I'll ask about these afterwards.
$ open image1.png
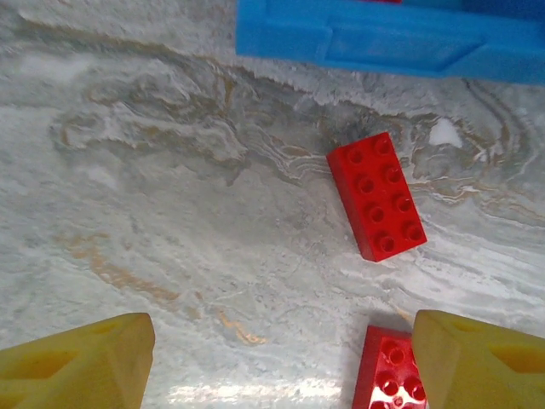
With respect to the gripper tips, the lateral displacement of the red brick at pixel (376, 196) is 5.1 centimetres to the right.
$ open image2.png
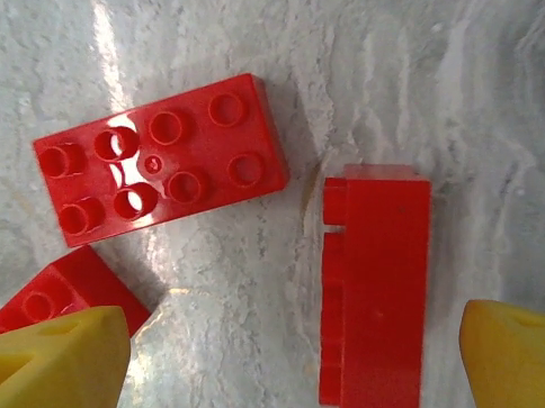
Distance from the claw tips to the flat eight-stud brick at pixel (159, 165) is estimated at 5.4 centimetres.
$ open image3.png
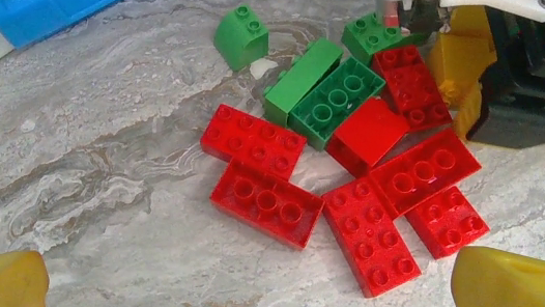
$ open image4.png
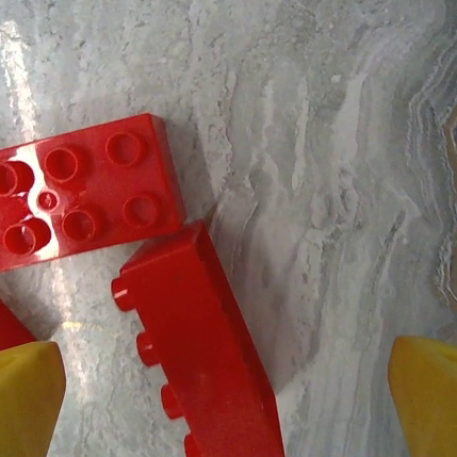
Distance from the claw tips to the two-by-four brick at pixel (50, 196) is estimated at 6.1 centimetres.
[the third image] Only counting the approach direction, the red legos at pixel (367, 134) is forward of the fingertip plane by 15.7 centimetres.
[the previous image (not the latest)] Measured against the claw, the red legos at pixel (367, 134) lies right.
